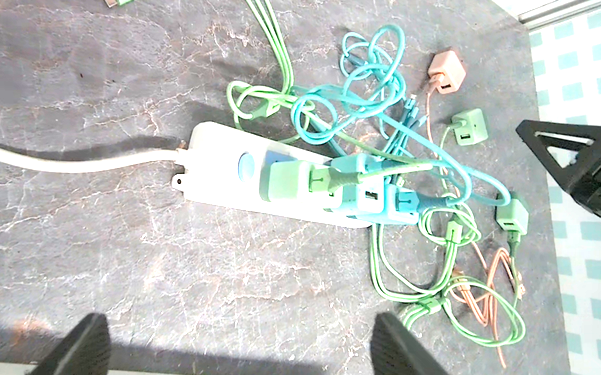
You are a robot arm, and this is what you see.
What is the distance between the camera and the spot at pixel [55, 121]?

0.195 meters

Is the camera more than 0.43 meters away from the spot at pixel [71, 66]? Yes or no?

No

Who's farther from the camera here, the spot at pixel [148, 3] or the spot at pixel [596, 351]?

The spot at pixel [596, 351]

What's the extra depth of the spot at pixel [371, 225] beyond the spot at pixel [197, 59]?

0.131 meters

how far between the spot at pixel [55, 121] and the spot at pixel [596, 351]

0.875 meters

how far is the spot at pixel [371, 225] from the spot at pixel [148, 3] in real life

0.292 meters

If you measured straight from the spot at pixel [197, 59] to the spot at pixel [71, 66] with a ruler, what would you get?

0.095 meters

